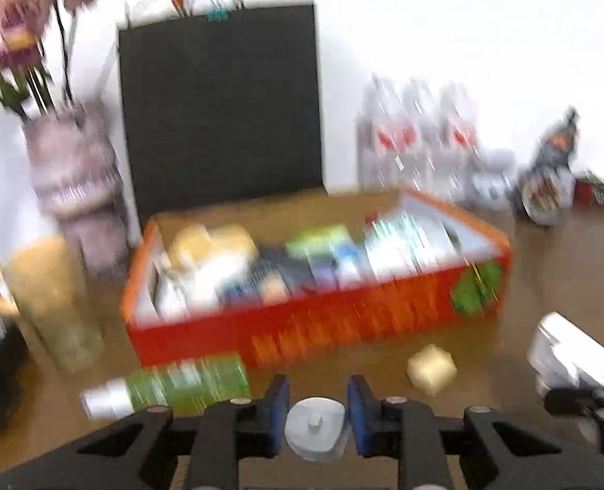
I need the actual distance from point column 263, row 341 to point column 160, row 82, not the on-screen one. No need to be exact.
35 cm
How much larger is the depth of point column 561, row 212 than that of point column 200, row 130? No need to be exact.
14 cm
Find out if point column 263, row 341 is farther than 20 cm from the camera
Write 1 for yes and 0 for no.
1
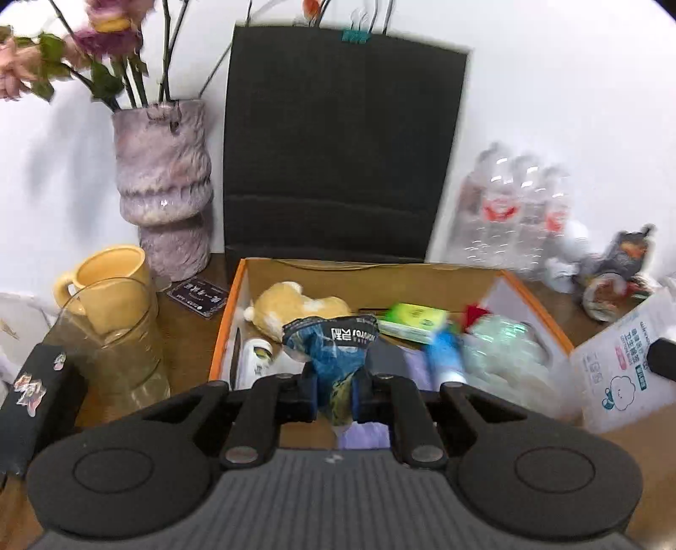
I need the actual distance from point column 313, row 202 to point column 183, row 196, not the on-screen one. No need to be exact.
16 cm
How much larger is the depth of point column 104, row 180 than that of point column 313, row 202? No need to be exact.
5 cm
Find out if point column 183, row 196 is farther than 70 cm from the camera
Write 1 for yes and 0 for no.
0
